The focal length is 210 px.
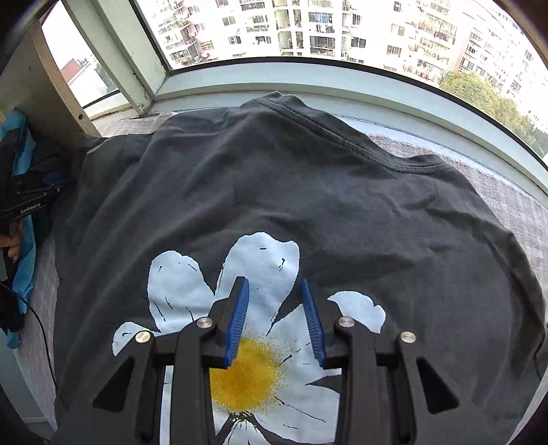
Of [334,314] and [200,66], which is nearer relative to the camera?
[334,314]

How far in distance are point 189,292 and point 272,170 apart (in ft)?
0.33

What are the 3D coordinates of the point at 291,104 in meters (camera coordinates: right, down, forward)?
(0.014, -0.100, 0.148)

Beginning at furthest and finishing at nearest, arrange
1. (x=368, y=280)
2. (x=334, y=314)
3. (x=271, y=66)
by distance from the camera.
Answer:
1. (x=271, y=66)
2. (x=368, y=280)
3. (x=334, y=314)

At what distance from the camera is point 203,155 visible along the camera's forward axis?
156mm

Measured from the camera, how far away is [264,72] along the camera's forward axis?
0.18 m

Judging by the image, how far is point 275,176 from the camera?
0.14 meters

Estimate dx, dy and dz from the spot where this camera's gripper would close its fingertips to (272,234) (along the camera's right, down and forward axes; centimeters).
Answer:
(-0.2, -3.3, 0.2)

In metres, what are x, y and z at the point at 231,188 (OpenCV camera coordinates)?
(-0.030, -0.028, 0.143)

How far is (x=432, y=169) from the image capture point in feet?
0.41

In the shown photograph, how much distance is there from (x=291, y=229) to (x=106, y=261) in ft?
0.52

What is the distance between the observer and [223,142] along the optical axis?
0.15m

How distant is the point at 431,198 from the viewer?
0.12 meters

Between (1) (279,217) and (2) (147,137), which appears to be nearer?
(1) (279,217)

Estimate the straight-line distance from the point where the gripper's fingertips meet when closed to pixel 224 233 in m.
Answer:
0.05

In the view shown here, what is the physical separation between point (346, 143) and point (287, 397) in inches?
6.91

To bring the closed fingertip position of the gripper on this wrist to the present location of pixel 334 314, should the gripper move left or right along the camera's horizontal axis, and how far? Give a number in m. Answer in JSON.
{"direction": "right", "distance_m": 0.025}

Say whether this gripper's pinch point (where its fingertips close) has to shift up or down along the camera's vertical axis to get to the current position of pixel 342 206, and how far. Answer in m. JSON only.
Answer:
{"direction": "up", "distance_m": 0.050}

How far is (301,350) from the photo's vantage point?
0.11 metres

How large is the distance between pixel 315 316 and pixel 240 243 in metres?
0.07

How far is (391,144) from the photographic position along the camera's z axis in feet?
0.51

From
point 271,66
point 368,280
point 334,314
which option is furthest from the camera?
point 271,66

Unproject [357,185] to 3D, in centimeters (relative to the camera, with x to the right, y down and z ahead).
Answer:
(5.6, -3.0, 13.3)

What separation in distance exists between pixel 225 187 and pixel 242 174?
0.050 ft

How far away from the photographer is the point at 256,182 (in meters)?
0.14

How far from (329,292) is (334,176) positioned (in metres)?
0.08

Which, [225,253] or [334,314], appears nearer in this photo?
[334,314]
